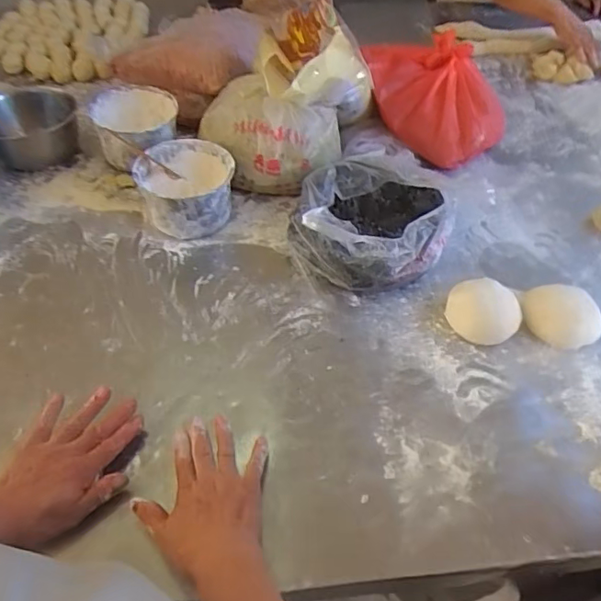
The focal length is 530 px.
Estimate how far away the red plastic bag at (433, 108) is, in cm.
107.2
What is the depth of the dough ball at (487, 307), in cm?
76.6
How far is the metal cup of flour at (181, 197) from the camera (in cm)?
89.8
